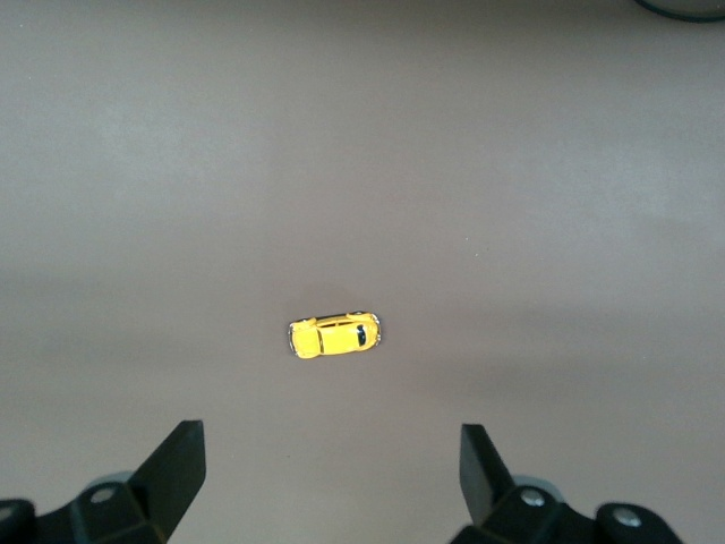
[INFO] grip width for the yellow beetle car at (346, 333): 5 cm
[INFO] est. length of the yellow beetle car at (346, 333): 11 cm
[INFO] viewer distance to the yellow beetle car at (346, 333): 52 cm
